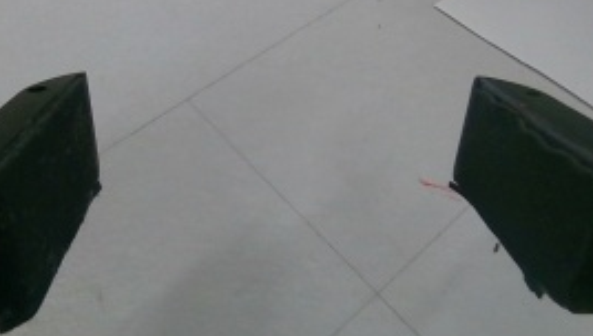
which of the point at (x=160, y=217) and the point at (x=417, y=127) does the camera see from farther away

the point at (x=417, y=127)

Find the distance between the point at (x=361, y=18) and the camera.

approximately 19.8 centimetres

Say whether the point at (x=129, y=12) is located less than 12 centimetres from the camera that shot this.

no

Is the point at (x=244, y=74) nearer than 8.9 centimetres to the camera or not?

no

how far away is the point at (x=532, y=16) from the camera in this shot

approximately 20.4 centimetres

distance camera the point at (x=133, y=180)

approximately 15.2 centimetres

what's the real distance the point at (x=133, y=180) to the point at (x=532, y=16)

approximately 17.0 centimetres

